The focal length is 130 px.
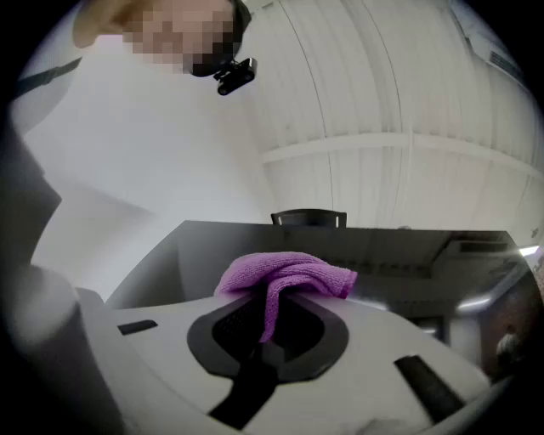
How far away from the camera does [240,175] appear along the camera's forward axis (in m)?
1.097

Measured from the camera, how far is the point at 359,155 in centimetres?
103.6

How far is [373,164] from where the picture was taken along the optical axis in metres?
1.011

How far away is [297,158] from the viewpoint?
1.328 metres

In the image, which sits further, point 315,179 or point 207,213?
point 315,179

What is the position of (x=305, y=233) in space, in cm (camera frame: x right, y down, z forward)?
(6.1, 2.8, 23.5)

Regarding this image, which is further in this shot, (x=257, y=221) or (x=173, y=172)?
(x=257, y=221)

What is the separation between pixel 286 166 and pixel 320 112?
2.180 feet

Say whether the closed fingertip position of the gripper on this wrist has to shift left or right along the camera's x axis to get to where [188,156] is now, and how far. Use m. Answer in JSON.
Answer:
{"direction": "left", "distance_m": 0.524}

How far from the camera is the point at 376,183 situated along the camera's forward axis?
1094 millimetres

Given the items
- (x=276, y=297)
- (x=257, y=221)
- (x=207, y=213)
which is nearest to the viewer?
(x=276, y=297)

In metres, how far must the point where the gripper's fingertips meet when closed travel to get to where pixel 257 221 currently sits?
1.239

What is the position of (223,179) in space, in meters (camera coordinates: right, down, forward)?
(-0.383, -0.300, 0.941)

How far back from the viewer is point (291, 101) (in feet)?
3.233

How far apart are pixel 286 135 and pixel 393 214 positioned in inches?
59.08

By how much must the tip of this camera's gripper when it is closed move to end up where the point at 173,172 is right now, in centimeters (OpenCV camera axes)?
(-56.2, -31.8, 49.8)

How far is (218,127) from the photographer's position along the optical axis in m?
0.828

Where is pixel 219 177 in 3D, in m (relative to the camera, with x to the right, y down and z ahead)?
(-0.404, -0.311, 0.905)

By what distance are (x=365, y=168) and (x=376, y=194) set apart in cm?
31.1

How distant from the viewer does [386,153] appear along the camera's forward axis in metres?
0.893

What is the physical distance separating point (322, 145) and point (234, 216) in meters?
1.058

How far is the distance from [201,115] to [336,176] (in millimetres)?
1340

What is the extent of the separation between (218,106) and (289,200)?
1294 mm

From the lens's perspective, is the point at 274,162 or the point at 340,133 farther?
the point at 274,162

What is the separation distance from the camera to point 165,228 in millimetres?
575

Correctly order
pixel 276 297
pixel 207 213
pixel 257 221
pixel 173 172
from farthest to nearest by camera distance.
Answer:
pixel 257 221 > pixel 207 213 > pixel 173 172 > pixel 276 297
